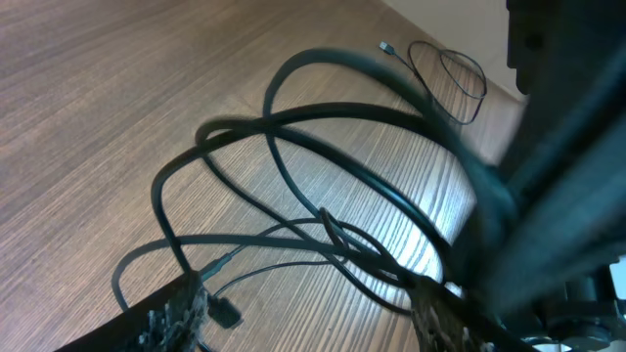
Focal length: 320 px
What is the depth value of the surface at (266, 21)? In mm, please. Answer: around 553 millimeters
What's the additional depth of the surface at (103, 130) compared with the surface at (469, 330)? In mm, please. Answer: around 298 millimeters
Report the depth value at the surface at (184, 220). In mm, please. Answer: around 350 millimeters
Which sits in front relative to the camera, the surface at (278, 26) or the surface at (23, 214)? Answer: the surface at (23, 214)
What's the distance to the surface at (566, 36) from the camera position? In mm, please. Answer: around 67 millimeters
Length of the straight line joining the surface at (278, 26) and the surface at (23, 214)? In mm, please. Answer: around 450 millimeters
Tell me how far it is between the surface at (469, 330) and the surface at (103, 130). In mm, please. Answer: around 414 millimeters
